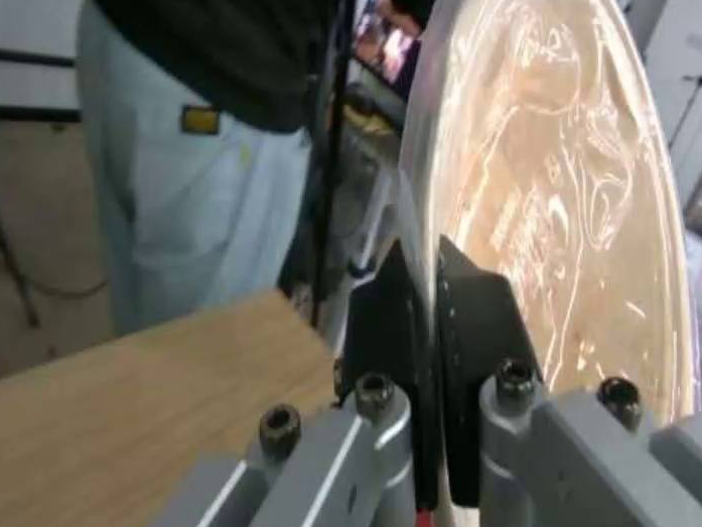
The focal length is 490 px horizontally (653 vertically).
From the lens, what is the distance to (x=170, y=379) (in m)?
0.517

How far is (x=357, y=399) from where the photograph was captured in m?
0.099

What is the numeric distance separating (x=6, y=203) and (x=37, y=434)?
1.795 metres

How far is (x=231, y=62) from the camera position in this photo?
628 millimetres

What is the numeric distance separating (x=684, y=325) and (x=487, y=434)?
0.563 feet

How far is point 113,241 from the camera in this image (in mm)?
764

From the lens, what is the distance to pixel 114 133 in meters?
0.654

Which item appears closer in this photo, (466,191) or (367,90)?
(466,191)

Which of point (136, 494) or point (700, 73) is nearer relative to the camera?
point (136, 494)

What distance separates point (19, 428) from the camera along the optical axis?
16.89 inches

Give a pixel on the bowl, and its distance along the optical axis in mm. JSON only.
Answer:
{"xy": [562, 156], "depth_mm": 198}

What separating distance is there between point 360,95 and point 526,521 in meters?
1.430

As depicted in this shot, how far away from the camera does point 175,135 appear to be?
63.5 cm

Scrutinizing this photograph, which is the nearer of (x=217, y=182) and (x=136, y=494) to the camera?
(x=136, y=494)

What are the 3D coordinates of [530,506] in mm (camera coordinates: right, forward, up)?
(34, 92, -34)

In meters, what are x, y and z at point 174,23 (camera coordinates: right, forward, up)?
(-0.213, 0.596, 0.218)

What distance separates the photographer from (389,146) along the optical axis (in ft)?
4.449

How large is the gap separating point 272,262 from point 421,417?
0.704m
